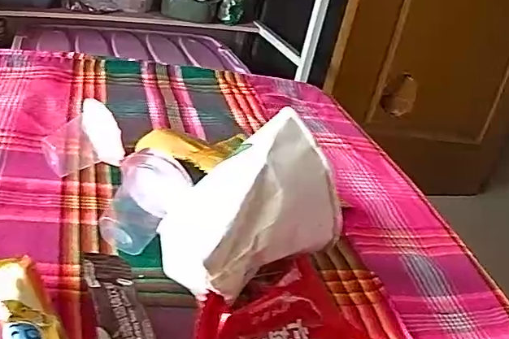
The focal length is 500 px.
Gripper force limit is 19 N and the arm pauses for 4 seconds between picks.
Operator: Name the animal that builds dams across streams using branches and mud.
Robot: The beaver
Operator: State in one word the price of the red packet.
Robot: Unknown
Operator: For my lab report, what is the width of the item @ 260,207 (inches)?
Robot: about 2.2in
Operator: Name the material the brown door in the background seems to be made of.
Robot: It looks like wood.
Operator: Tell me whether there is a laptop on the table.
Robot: No, there is no laptop on the table.
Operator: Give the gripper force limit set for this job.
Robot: 19 N
